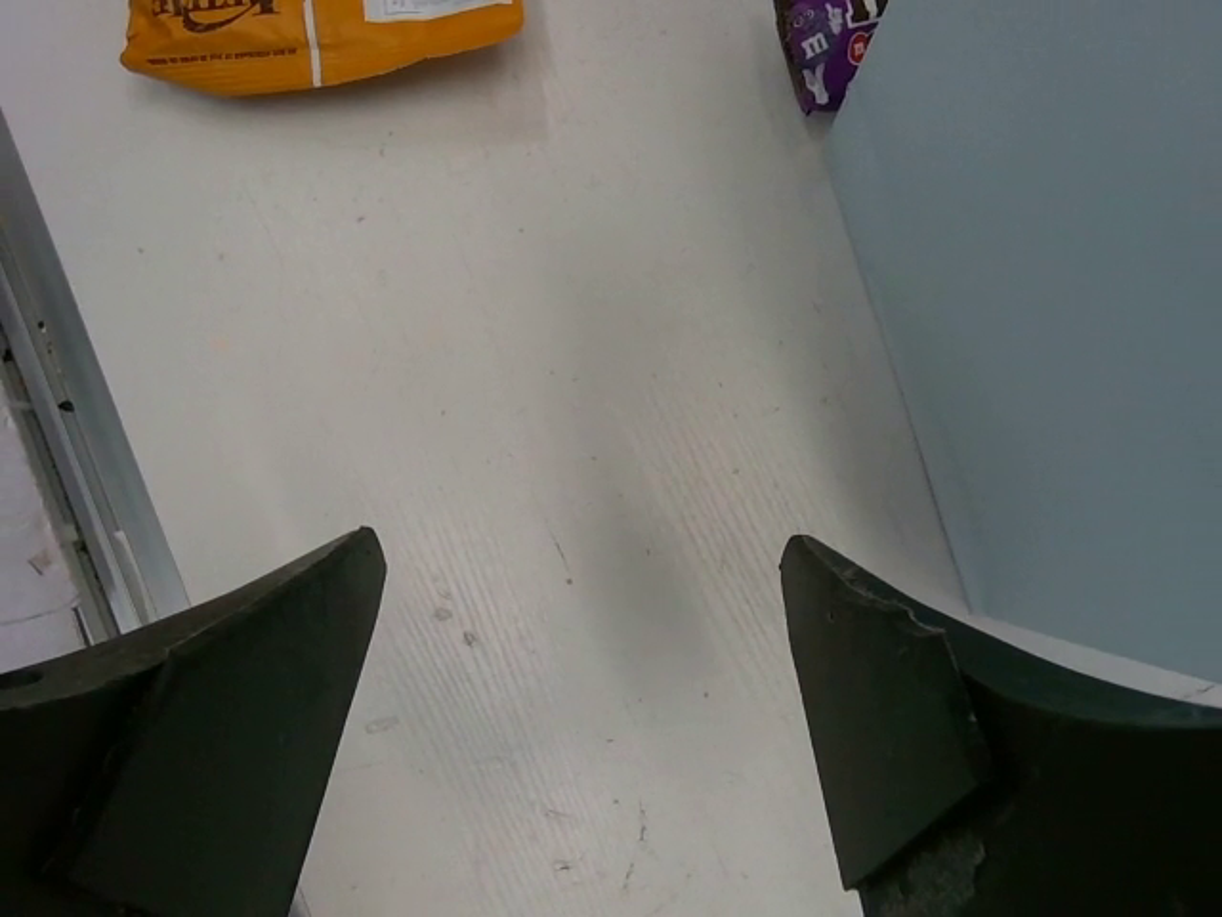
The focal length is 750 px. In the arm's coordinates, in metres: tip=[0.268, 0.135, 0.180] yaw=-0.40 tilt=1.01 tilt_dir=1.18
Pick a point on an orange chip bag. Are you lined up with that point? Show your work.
Orange chip bag: at (214, 46)
Spot straight below the gripper: (605, 558)
Error right in the image: about -0.166 m
Error up in the image: about 0.212 m
Image right, in the arm's axes = (cos(yaw), sin(yaw)) = (cos(-0.40), sin(-0.40)) = (0.921, -0.389)
Image up, in the arm's axes = (-sin(yaw), cos(yaw)) = (0.389, 0.921)
Move = error right * image right + error up * image up = -0.166 * (0.921, -0.389) + 0.212 * (0.389, 0.921) = (-0.070, 0.260) m
Goal = tip + move = (0.268, 0.135) + (-0.070, 0.260) = (0.198, 0.395) m
Length of the move = sqrt((-0.070)^2 + 0.260^2) = 0.269 m
Lined up (within 0.02 m)? 0.269 >= 0.02, so no
